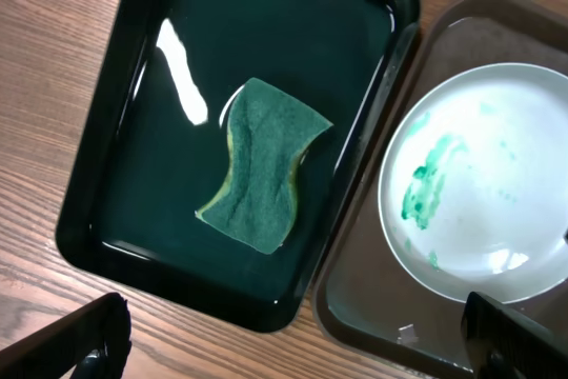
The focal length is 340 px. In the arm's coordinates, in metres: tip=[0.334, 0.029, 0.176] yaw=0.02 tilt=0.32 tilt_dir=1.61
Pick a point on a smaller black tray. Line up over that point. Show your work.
Smaller black tray: at (320, 46)
Going straight down, the gripper lands at: (297, 204)
Error right in the picture ≈ 0.016 m
Error up in the picture ≈ 0.120 m
Picture right, in the arm's axes = (cos(yaw), sin(yaw)) = (cos(0.02), sin(0.02)) = (1.000, 0.020)
Picture up, in the arm's axes = (-sin(yaw), cos(yaw)) = (-0.020, 1.000)
Move = error right × picture right + error up × picture up = 0.016 × (1.000, 0.020) + 0.120 × (-0.020, 1.000) = (0.014, 0.120) m
Goal = tip + move = (0.334, 0.029) + (0.014, 0.120) = (0.348, 0.149) m
Length of the move = √(0.014² + 0.120²) = 0.121 m
Lined up before the move (within 0.02 m)? 0.121 ≥ 0.02, so no
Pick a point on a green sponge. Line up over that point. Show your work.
Green sponge: at (276, 125)
Going straight down, the gripper lands at: (297, 204)
Error right in the picture ≈ -0.016 m
Error up in the picture ≈ 0.058 m
Picture right, in the arm's axes = (cos(yaw), sin(yaw)) = (cos(0.02), sin(0.02)) = (1.000, 0.020)
Picture up, in the arm's axes = (-sin(yaw), cos(yaw)) = (-0.020, 1.000)
Move = error right × picture right + error up × picture up = -0.016 × (1.000, 0.020) + 0.058 × (-0.020, 1.000) = (-0.017, 0.058) m
Goal = tip + move = (0.334, 0.029) + (-0.017, 0.058) = (0.317, 0.087) m
Length of the move = √((-0.017)² + 0.058²) = 0.060 m
Lined up before the move (within 0.02 m)? 0.060 ≥ 0.02, so no
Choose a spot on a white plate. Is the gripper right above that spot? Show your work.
White plate: at (502, 162)
Going straight down, the gripper lands at: (297, 204)
Error right in the picture ≈ 0.167 m
Error up in the picture ≈ 0.033 m
Picture right, in the arm's axes = (cos(yaw), sin(yaw)) = (cos(0.02), sin(0.02)) = (1.000, 0.020)
Picture up, in the arm's axes = (-sin(yaw), cos(yaw)) = (-0.020, 1.000)
Move = error right × picture right + error up × picture up = 0.167 × (1.000, 0.020) + 0.033 × (-0.020, 1.000) = (0.166, 0.036) m
Goal = tip + move = (0.334, 0.029) + (0.166, 0.036) = (0.500, 0.065) m
Length of the move = √(0.166² + 0.036²) = 0.170 m
Lined up (within 0.02 m)? 0.170 ≥ 0.02, so no
